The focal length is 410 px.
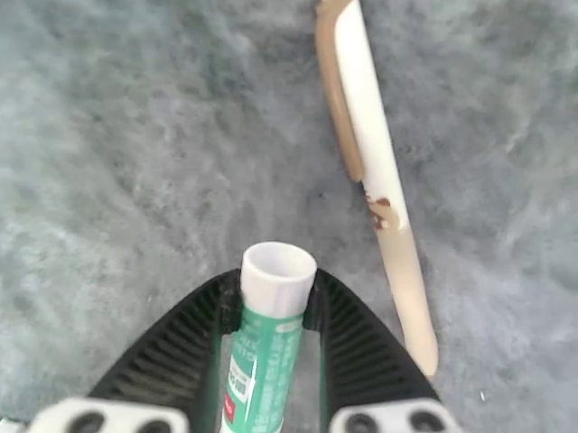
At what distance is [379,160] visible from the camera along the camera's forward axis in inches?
4.70

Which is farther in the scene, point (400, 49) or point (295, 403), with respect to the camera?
point (295, 403)

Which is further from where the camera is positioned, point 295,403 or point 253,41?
point 295,403

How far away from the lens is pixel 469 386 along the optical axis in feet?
0.514

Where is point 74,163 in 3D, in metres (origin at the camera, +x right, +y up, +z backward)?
(-0.072, 0.017, -0.132)

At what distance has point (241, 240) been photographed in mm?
139

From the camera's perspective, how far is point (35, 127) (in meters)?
0.128

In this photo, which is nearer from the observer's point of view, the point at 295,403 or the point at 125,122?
the point at 125,122

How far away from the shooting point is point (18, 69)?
0.122m

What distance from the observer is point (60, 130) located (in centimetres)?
12.8

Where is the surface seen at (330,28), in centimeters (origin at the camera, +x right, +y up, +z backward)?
(0.9, 5.0, -10.8)

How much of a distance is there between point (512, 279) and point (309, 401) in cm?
9.1

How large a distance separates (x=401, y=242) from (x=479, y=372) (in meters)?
0.066

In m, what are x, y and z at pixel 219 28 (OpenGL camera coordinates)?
(-0.022, 0.053, -0.115)

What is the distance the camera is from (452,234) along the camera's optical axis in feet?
0.443

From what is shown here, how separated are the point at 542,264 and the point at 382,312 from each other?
0.183 feet

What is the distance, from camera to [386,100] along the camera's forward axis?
12.0 centimetres

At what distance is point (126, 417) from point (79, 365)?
107mm

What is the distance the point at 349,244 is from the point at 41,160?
4.10 inches

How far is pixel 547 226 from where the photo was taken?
0.133 meters
